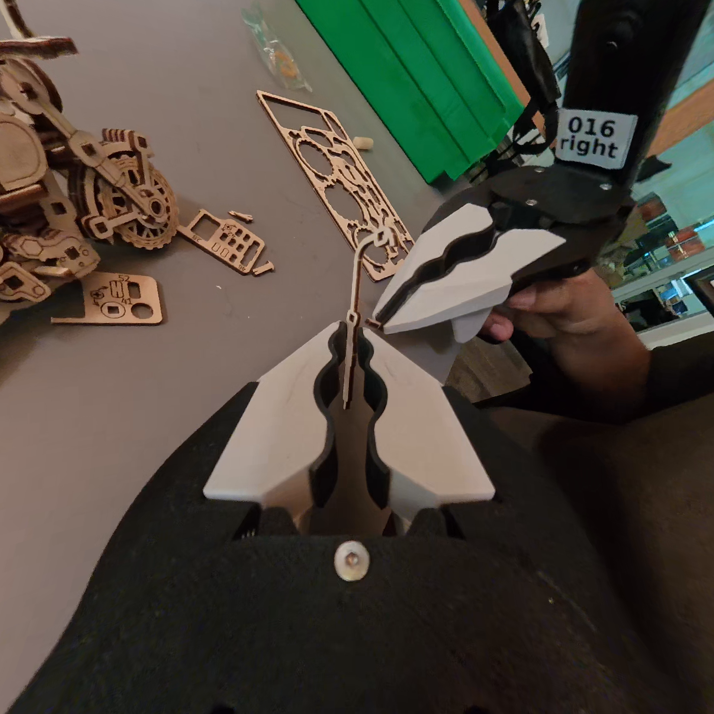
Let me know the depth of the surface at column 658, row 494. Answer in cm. 15.3 cm, roughly.
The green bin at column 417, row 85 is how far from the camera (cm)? About 31.5 cm from the camera.
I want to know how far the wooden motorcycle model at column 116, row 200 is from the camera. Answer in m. Somewhere near 0.114 m.
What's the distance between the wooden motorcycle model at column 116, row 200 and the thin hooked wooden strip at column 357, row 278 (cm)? Roughly 9.8 cm in a straight line.
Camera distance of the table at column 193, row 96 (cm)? I'd say 18.5 cm.
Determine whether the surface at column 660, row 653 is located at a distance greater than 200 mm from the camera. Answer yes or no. no
